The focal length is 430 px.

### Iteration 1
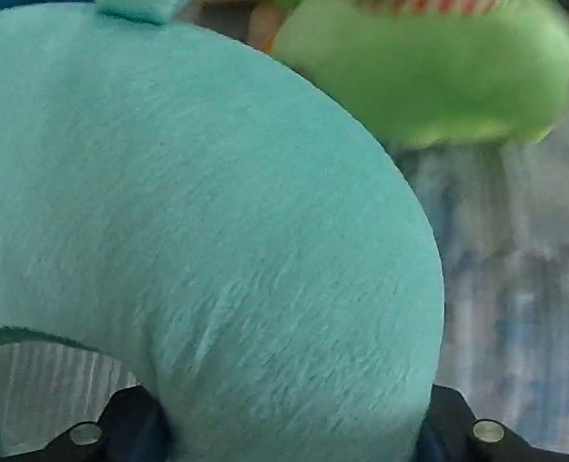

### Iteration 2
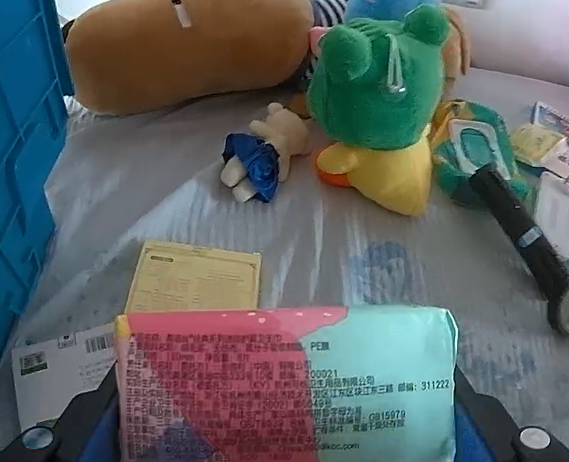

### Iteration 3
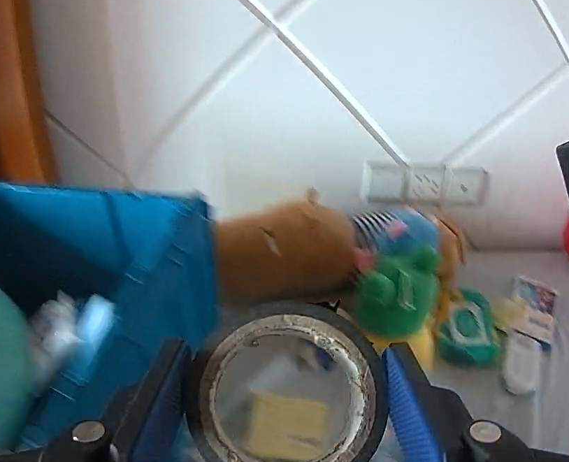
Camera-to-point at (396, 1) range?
66 cm
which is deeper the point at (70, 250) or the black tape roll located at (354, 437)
the point at (70, 250)
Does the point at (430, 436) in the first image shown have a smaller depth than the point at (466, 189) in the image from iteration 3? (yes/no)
yes
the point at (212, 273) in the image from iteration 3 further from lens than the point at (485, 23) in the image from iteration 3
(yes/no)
no
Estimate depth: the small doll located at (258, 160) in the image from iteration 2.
40 cm
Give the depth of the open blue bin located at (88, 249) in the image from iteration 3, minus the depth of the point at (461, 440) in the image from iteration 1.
45 cm
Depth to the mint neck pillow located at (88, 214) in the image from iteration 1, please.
8 cm
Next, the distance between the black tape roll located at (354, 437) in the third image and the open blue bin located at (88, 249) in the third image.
50 cm
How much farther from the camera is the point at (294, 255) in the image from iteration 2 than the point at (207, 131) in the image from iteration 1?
30 cm
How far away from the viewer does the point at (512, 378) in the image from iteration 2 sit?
32 cm
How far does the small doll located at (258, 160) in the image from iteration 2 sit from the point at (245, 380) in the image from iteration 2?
32 cm
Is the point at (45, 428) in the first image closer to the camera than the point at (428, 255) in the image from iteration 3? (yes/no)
yes
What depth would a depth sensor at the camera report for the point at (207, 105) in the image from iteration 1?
9 cm
